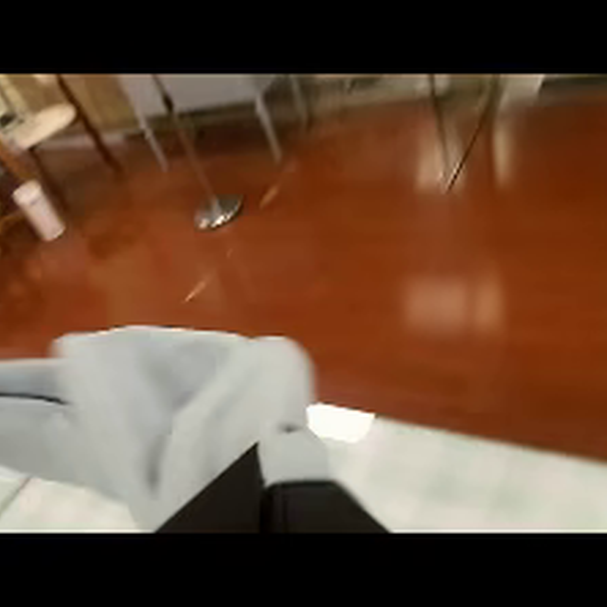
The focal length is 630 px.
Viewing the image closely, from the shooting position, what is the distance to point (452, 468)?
0.751 m

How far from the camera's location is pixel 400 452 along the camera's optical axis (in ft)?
2.588

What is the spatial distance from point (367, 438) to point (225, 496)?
692mm

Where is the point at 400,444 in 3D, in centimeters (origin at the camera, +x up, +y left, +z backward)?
(-17.9, -12.3, -79.7)

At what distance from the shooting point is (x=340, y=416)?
0.857 meters

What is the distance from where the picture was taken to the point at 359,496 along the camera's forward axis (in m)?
0.762

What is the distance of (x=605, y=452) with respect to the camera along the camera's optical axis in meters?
1.374

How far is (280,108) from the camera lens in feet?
10.812

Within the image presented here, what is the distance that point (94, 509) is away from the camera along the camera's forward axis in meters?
0.876

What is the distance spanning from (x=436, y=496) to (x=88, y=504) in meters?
0.497

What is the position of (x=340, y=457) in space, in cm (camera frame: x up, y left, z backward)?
(-20.1, -4.8, -80.9)

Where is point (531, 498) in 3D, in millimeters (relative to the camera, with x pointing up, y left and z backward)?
(-216, -251, -699)

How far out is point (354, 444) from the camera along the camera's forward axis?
817 mm

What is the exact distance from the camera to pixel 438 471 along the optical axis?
2.473 ft
